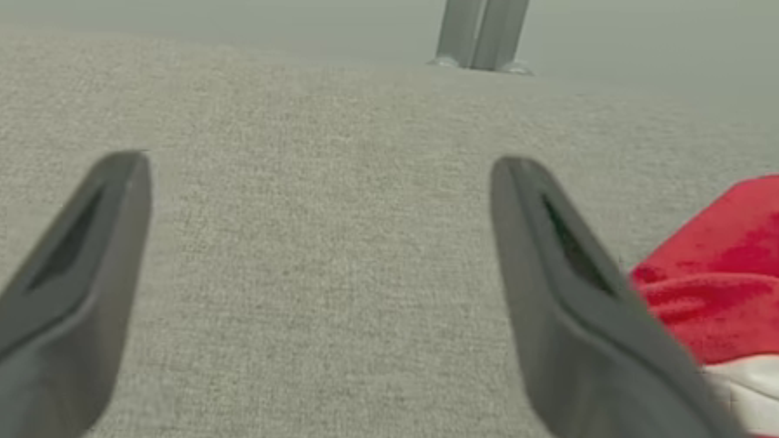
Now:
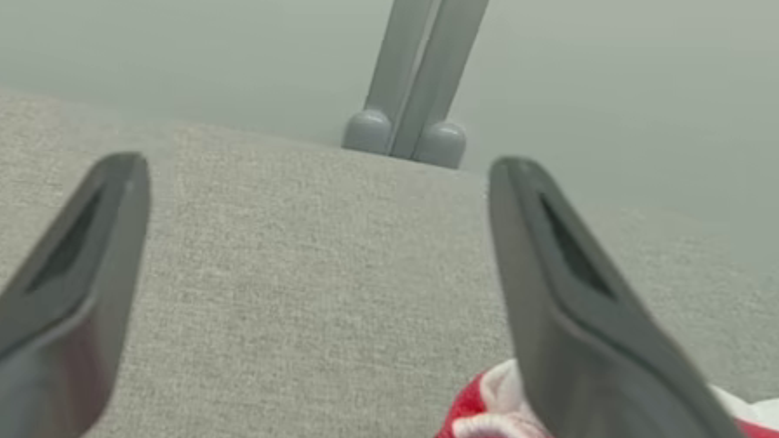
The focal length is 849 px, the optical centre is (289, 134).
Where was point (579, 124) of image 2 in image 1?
[640, 52]
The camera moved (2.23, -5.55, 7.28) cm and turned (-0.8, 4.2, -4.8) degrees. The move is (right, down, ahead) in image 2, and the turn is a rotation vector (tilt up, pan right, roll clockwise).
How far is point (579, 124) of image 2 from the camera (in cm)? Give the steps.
Same point in image 1: (640, 52)
Lens distortion: small
With the camera's turn undone = (640, 52) rotated by (0.8, -4.2, 4.8) degrees = (575, 69)
Shift in y = 69 − 124 = -55 px
Pixels from centre = 69 − 134 = -65 px
Depth = (focal length × move down − pixels from centre × move ahead) ÷ shift = (849 × (-5.55) − (-65) × 7.28) ÷ (-55) = (-4711.95 − (-473.2)) ÷ (-55) = -4238.75 ÷ (-55) = 77.1 cm
